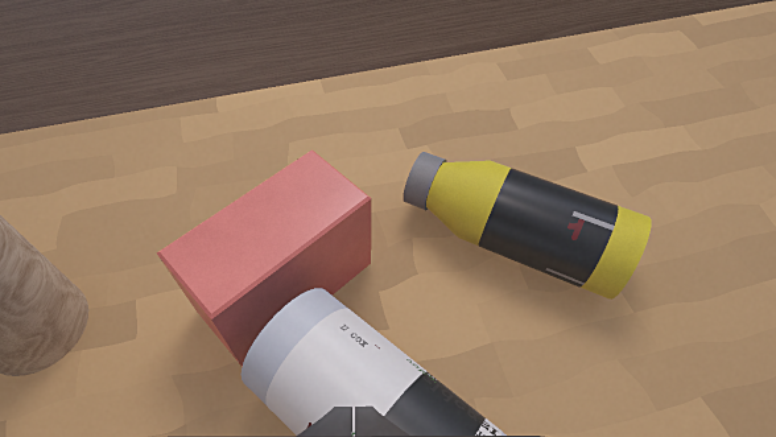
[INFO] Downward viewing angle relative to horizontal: 54°
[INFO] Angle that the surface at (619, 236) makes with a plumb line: 71°
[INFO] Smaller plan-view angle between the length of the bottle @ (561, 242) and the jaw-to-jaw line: 28°
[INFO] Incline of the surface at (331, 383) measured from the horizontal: 15°
